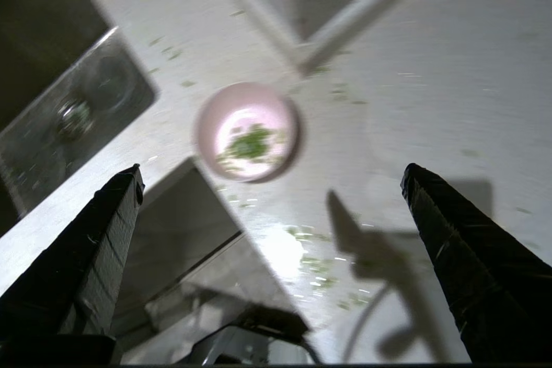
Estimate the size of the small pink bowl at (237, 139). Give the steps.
Actual size ≈ 12.7 cm
Edges: (210, 167), (281, 96)
Size in the image = sqrt((281 - 210)^2 + (167 - 96)^2) = 100 px
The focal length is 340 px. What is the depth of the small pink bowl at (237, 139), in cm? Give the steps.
Distance = focal length * actual size / size in the image = 340 * 12.7 / 100 = 43.2 cm
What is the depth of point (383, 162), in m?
0.385
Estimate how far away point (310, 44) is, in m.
0.385
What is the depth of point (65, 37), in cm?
74.1
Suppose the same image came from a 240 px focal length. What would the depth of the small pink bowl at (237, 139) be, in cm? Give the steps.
Distance = focal length * actual size / size in the image = 240 * 12.7 / 100 = 30.5 cm
